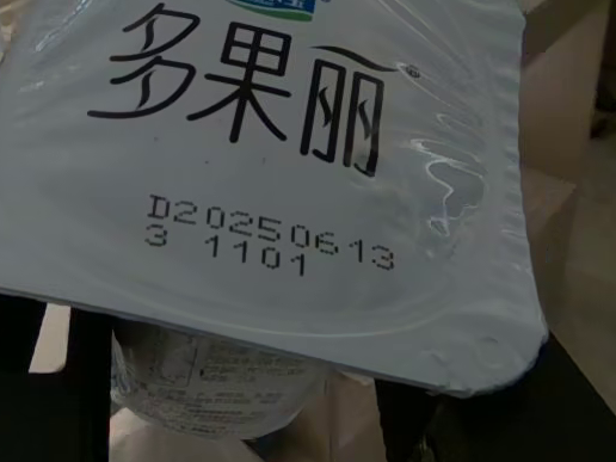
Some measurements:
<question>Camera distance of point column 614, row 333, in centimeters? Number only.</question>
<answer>187</answer>
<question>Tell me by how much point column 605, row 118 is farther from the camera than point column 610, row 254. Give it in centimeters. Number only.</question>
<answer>43</answer>
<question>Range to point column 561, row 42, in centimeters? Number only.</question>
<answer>143</answer>
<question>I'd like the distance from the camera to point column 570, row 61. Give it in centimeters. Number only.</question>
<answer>147</answer>
